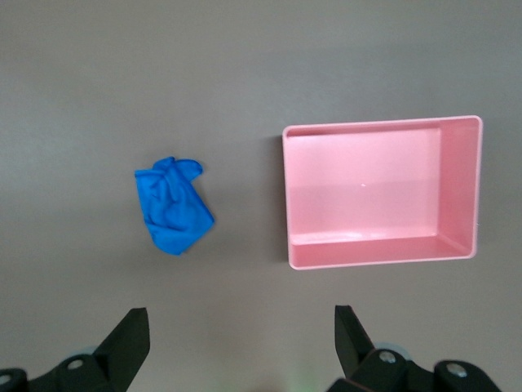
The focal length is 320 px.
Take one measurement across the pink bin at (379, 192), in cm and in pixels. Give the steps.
Real size ≈ 33.1 cm
Edges: (286, 198), (478, 187)
Apparent size = √((478 − 286)² + (198 − 187)²) = 192 px
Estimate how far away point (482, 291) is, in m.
0.659
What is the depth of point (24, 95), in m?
0.584
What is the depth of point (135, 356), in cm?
13.4
